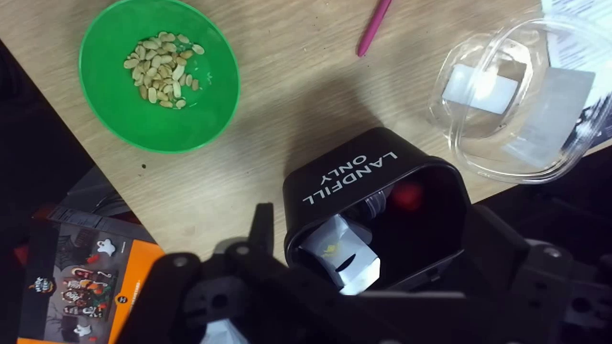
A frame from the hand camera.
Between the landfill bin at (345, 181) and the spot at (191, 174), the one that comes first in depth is the landfill bin at (345, 181).
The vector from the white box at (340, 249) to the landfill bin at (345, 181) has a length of 7.5 cm.
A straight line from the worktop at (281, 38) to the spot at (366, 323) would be 38.8 cm long.
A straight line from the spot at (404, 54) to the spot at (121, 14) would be 31.8 cm long.
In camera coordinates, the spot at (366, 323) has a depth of 7.4 cm.
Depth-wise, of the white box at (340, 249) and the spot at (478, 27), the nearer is the white box at (340, 249).
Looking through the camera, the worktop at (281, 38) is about 41.1 cm away.
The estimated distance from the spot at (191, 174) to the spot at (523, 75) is 46.2 cm.
